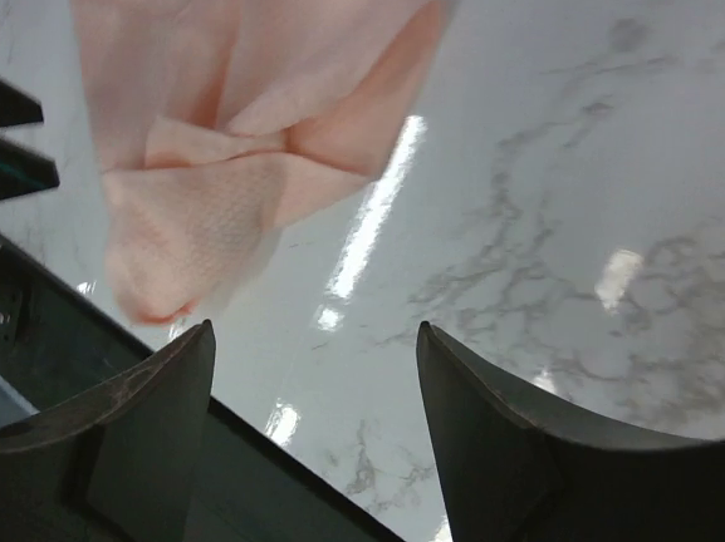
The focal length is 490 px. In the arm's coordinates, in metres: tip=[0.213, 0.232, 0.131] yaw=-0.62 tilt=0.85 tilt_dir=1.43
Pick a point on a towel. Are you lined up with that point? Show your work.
Towel: pixel (251, 90)
Spot straight below the gripper: (423, 279)
Gap right in the image ≈ -0.102 m
Gap up in the image ≈ 0.104 m
Image right, in the arm's axes = (cos(yaw), sin(yaw)) = (cos(-0.62), sin(-0.62)) = (0.814, -0.581)
Image up, in the arm's axes = (-sin(yaw), cos(yaw)) = (0.581, 0.814)
Move = gap right × image right + gap up × image up = -0.102 × (0.814, -0.581) + 0.104 × (0.581, 0.814) = (-0.023, 0.144) m
New position = tip + move = (0.213, 0.232) + (-0.023, 0.144) = (0.190, 0.376) m
Length of the move = √((-0.023)² + 0.144²) = 0.146 m
Lined up (within 0.02 m)? 0.146 ≥ 0.02, so no
